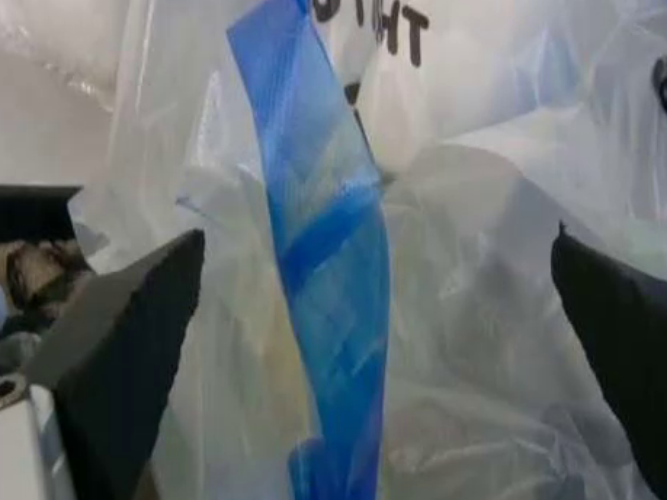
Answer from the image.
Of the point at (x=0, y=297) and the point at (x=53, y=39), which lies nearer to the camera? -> point at (x=53, y=39)
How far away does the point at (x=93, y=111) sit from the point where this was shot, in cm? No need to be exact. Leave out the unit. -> 42
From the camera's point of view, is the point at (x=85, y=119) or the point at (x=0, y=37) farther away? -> point at (x=85, y=119)
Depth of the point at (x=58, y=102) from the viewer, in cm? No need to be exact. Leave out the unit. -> 40
